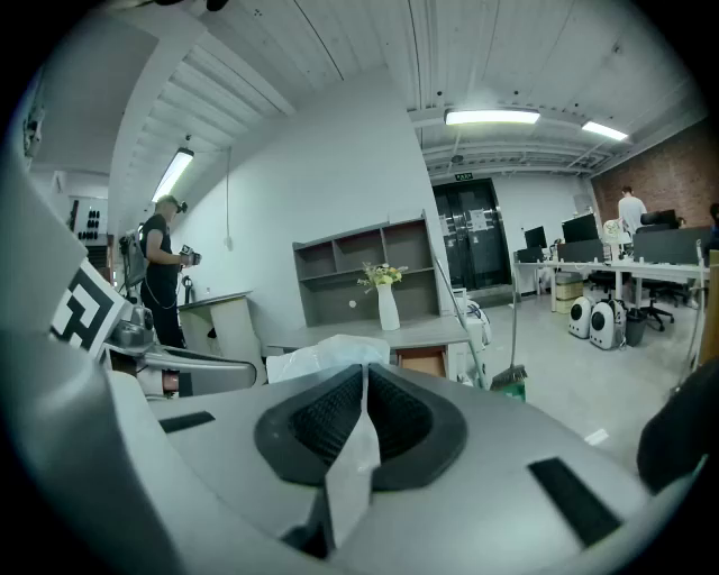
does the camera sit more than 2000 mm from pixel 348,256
No
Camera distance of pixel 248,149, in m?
Roughly 1.41 m.
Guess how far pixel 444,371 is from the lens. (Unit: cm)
I'd say 61 cm.
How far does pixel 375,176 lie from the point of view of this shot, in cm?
It's 104 cm away.
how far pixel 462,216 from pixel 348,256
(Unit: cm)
They're about 341 cm apart.
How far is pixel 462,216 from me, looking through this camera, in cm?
Somewhere near 330 cm.
